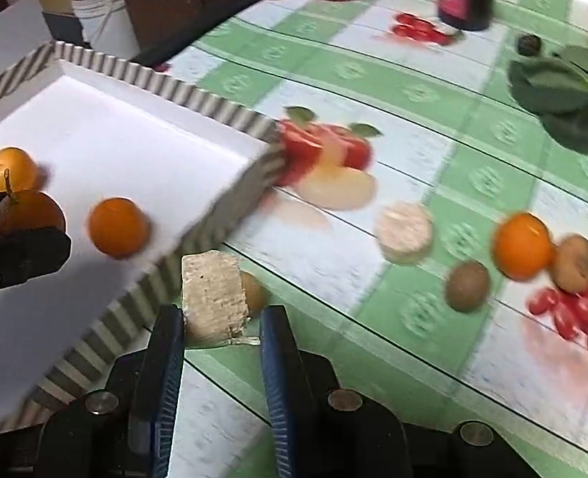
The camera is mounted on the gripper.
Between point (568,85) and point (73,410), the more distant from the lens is point (568,85).
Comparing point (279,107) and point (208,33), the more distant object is point (208,33).
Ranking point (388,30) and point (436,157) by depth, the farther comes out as point (388,30).
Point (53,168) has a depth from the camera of 25.5 cm.
